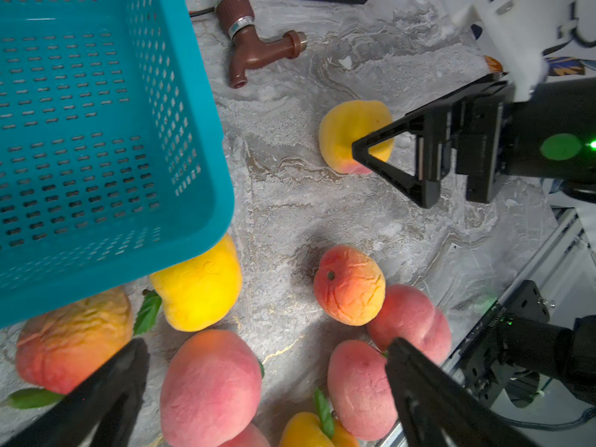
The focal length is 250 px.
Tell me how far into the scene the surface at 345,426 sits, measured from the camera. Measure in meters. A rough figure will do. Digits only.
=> 0.25
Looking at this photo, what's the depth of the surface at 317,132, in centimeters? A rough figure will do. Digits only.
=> 31
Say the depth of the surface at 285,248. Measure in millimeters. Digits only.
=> 280
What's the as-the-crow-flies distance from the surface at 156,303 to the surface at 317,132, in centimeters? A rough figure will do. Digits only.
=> 24
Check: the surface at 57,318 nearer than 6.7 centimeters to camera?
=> No.
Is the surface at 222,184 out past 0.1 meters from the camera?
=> Yes.
